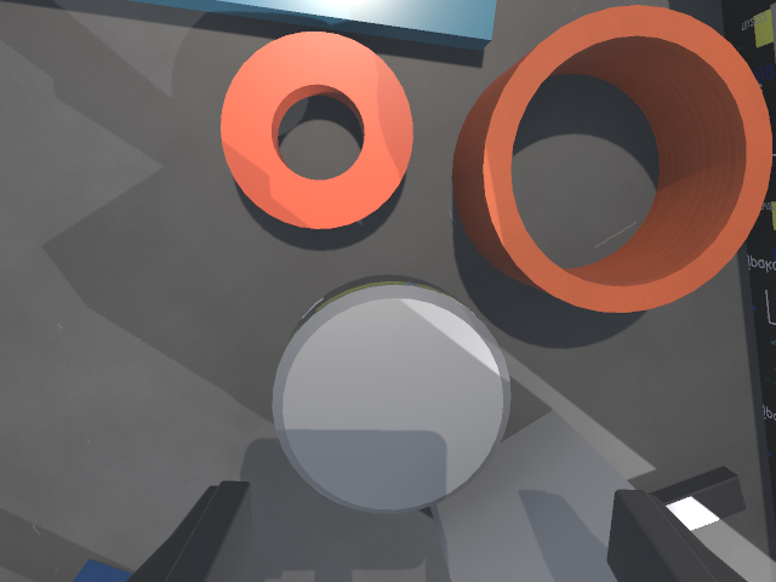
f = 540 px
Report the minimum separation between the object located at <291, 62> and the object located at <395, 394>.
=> 2.2 centimeters
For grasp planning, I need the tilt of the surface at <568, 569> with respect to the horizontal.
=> 90 degrees
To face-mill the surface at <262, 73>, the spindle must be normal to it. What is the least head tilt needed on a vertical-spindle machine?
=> 0 degrees
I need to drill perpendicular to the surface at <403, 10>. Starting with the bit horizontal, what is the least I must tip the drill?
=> 90 degrees
